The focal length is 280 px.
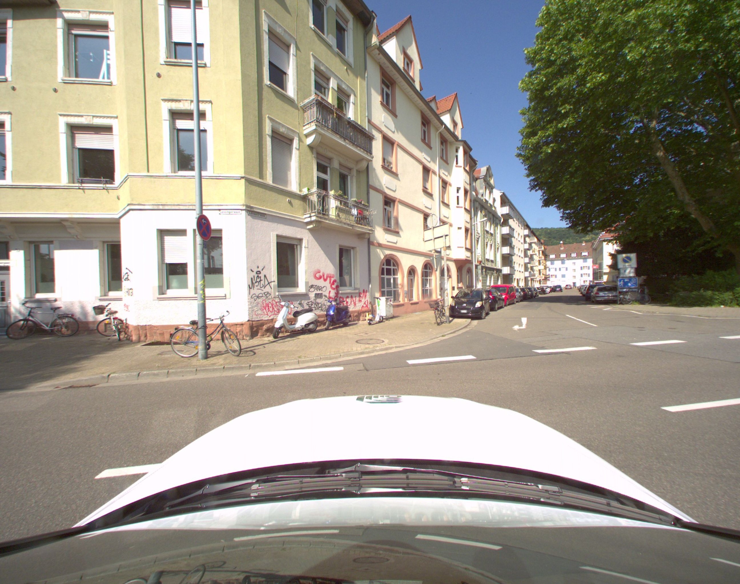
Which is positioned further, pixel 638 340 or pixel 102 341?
pixel 102 341

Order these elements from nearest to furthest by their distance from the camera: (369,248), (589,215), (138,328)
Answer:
1. (138,328)
2. (369,248)
3. (589,215)

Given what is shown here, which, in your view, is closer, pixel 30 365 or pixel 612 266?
pixel 30 365

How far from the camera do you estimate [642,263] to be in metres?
22.2

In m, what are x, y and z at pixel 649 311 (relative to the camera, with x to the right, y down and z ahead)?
(14.68, 1.13, 14.84)

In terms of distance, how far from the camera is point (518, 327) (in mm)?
10685

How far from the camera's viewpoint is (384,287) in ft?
50.1

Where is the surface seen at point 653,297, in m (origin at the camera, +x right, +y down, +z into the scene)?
(18.85, 0.50, 18.78)

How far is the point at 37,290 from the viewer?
398 inches

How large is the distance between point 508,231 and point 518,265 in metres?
12.4

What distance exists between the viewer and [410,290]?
18179mm

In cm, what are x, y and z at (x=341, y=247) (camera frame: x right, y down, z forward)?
(-156, -192, 1264)

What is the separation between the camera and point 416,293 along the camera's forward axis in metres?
18.0

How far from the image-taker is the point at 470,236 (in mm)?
24494

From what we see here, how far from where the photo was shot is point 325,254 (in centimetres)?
1146

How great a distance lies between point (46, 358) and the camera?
702 centimetres

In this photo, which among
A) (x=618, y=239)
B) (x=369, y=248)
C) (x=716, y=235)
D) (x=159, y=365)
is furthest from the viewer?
(x=618, y=239)

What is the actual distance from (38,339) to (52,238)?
3.51m

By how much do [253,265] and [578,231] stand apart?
1148 inches

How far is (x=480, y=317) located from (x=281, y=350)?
33.0ft

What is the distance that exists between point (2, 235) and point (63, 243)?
191cm

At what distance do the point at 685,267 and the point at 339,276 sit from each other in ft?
86.5
